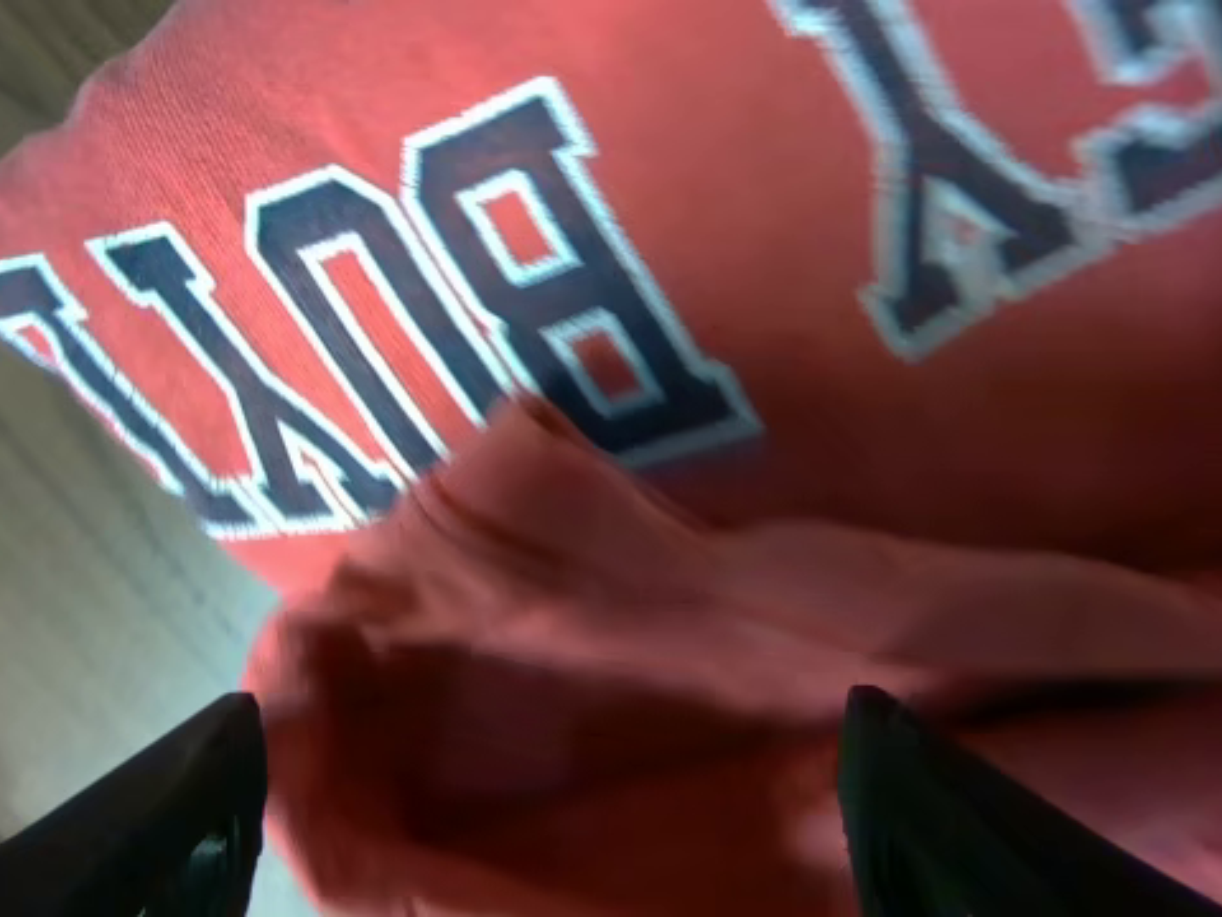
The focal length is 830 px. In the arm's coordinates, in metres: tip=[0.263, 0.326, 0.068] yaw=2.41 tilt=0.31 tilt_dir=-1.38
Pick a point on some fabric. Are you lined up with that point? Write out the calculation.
Fabric: at (561, 673)
Where the gripper would land: (593, 644)
Error right in the picture ≈ -0.005 m
Error up in the picture ≈ -0.006 m
Picture right, in the arm's axes = (cos(yaw), sin(yaw)) = (cos(2.41), sin(2.41)) = (-0.744, 0.668)
Picture up, in the arm's axes = (-sin(yaw), cos(yaw)) = (-0.668, -0.744)
Move = error right × picture right + error up × picture up = -0.005 × (-0.744, 0.668) + (-0.006) × (-0.668, -0.744) = (0.008, 0.001) m
New position = tip + move = (0.263, 0.326) + (0.008, 0.001) = (0.271, 0.327) m
Length of the move = √(0.008² + 0.001²) = 0.008 m
Lined up (within 0.02 m)? 0.008 < 0.02, so yes
